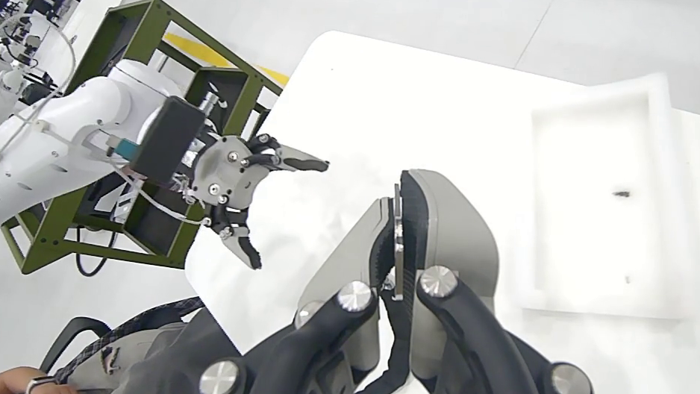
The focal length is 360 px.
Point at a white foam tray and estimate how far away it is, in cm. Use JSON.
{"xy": [601, 251], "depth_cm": 38.0}
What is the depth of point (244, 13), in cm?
218.5
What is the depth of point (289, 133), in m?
0.70
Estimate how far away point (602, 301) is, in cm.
36.5
